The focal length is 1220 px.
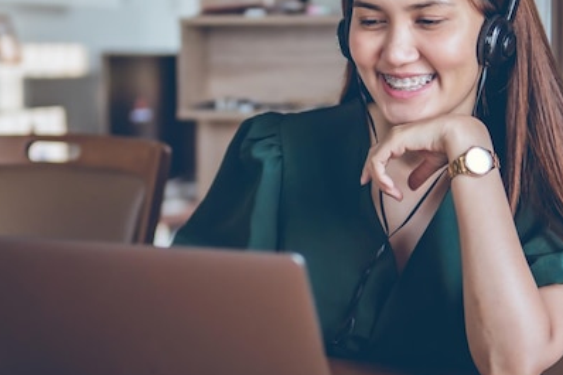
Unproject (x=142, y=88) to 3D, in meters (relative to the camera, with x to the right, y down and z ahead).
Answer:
(-0.74, -0.53, 6.50)

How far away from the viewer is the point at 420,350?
4.72 ft

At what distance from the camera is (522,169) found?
143cm

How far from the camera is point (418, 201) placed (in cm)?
149

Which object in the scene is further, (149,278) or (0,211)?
(0,211)

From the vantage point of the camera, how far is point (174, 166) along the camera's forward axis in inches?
256

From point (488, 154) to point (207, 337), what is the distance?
0.49 metres

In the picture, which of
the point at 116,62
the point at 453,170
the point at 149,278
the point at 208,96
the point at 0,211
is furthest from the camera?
the point at 116,62

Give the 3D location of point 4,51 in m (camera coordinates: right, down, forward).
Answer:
(-1.59, -0.78, 7.05)

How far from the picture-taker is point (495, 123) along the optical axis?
1.50 metres

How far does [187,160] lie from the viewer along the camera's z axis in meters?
6.56

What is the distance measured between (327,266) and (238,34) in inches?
97.6

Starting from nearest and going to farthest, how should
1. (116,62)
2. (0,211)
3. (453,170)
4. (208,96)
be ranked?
1. (453,170)
2. (0,211)
3. (208,96)
4. (116,62)

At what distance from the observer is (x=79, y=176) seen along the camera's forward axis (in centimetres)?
185

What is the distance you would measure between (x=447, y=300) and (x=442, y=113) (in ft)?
0.73

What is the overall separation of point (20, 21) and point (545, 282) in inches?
261

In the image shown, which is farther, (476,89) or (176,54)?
(176,54)

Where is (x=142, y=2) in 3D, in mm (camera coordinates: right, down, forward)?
(-1003, -1334, 8783)

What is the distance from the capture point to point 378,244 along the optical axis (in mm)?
1474

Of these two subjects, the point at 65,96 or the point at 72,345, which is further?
the point at 65,96

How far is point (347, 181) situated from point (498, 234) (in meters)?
0.34

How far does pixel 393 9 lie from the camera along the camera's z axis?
1.39 meters

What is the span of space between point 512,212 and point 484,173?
0.15 m
